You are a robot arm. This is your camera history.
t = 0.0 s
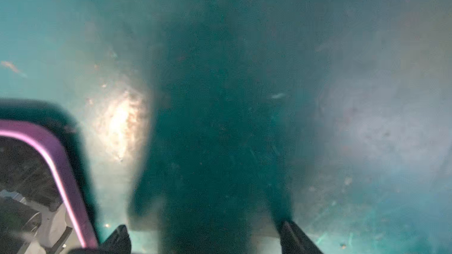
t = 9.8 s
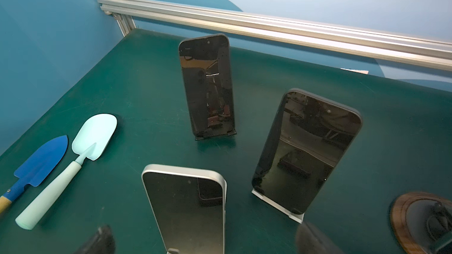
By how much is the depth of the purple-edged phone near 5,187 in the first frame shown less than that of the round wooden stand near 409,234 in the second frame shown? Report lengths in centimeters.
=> 15.2 cm
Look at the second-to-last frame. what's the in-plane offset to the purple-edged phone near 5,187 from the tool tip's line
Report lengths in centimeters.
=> left 8.2 cm / up 2.5 cm
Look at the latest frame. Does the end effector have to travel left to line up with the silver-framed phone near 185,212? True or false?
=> true
